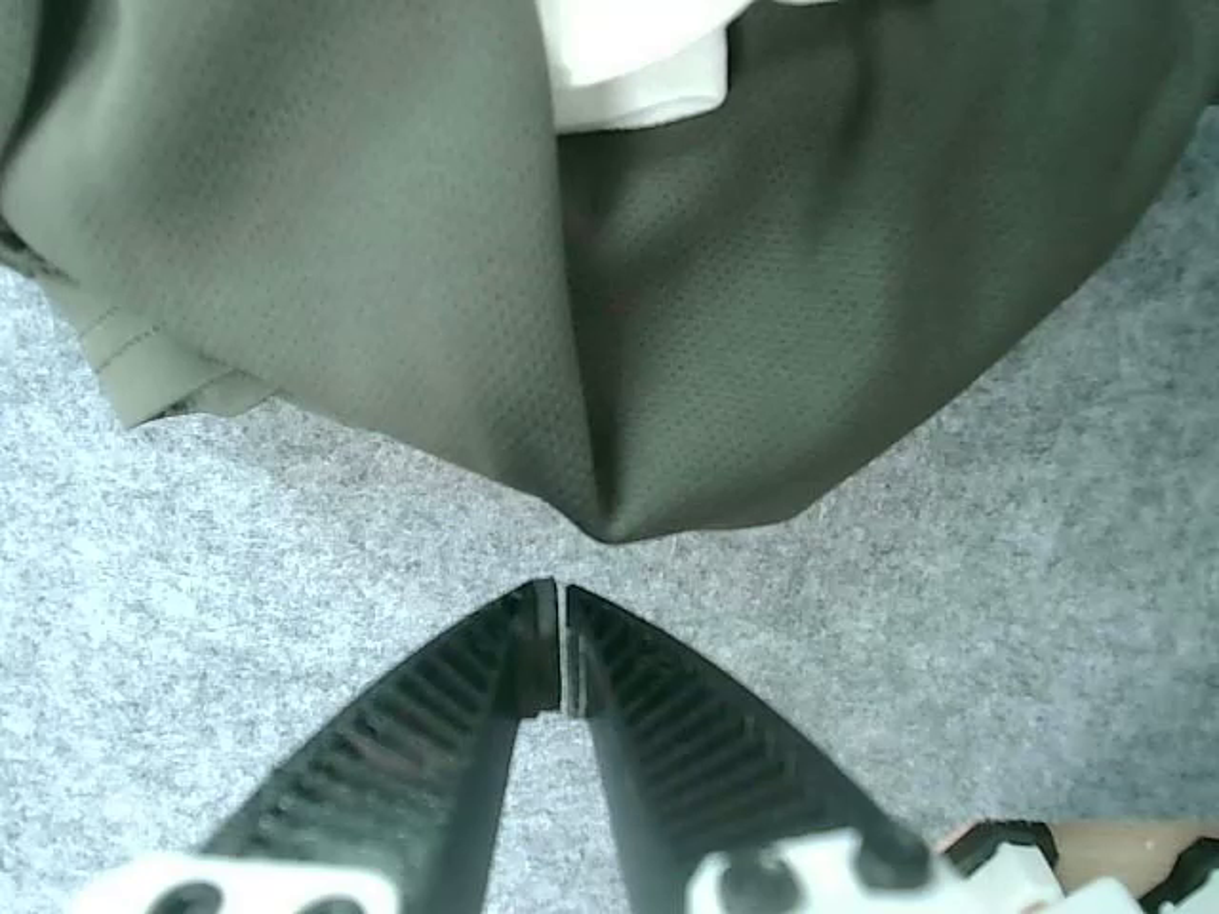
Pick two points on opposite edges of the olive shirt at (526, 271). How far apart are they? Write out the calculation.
Real span ≈ 13.7 cm
Endpoints: (58, 271), (1094, 271)
Span in the image = 1094 - 58 = 1036 px
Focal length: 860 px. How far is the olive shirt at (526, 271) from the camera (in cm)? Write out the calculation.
Distance = focal length * real span / span in the image = 860 * 13.7 / 1036 = 11.4 cm
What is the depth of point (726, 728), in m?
0.098
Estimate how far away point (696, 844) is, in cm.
8.0
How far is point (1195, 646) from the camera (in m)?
0.203
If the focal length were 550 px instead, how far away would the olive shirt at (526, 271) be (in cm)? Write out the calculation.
Distance = focal length * real span / span in the image = 550 * 13.7 / 1036 = 7.3 cm
